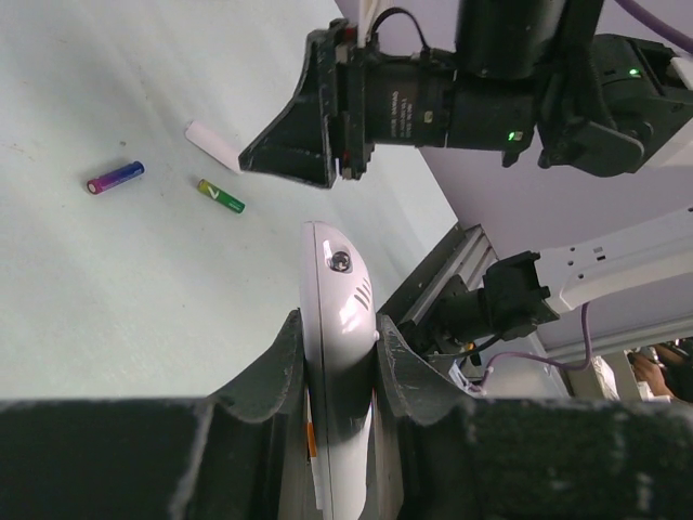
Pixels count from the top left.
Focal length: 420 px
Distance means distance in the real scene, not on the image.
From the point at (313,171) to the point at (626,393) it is 43.3 inches.
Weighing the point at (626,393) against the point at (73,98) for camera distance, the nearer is the point at (73,98).
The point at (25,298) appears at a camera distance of 9.4 inches.
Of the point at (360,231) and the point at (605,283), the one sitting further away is the point at (360,231).
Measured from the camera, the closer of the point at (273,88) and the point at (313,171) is the point at (313,171).
